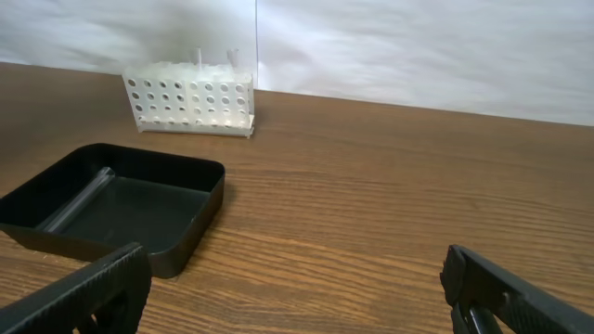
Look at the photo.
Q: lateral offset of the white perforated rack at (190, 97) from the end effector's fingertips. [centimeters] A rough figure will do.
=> 18 cm left
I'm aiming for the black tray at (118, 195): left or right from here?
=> left
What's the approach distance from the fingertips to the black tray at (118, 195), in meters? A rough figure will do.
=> 0.19 m
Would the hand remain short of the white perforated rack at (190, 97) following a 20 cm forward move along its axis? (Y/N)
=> Y
